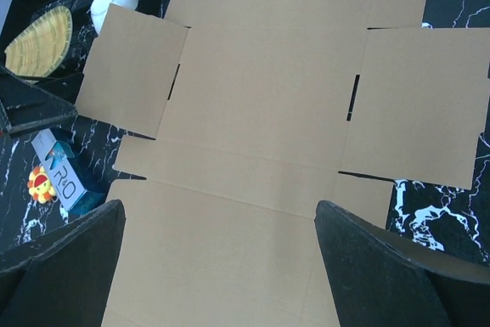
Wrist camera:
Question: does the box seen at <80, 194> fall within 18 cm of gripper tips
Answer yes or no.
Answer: No

